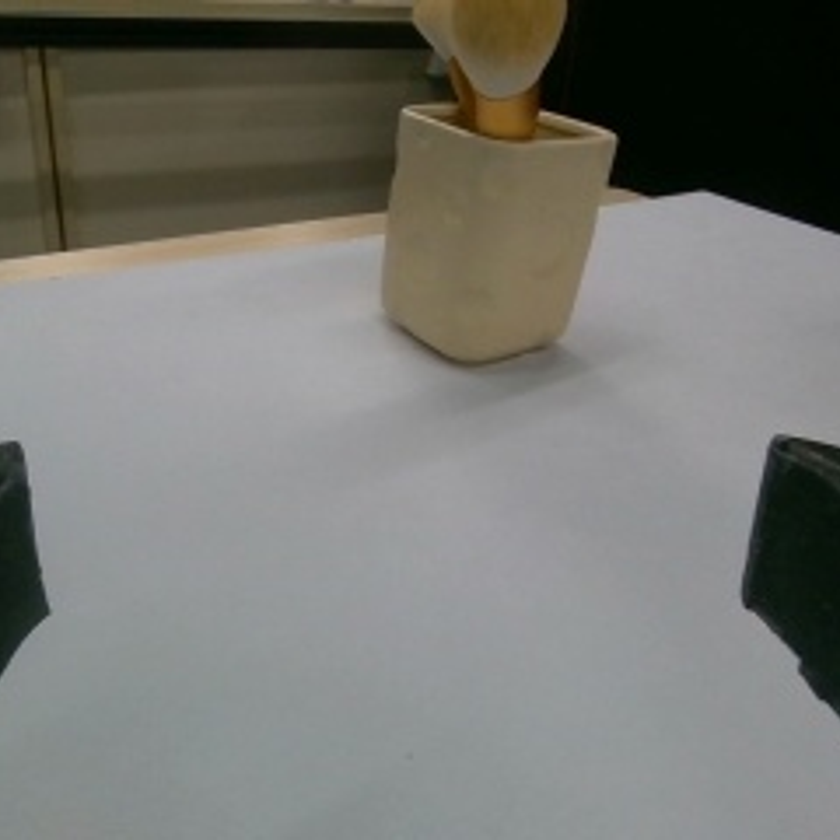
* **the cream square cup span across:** 9.6 cm
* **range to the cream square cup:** 33.0 cm
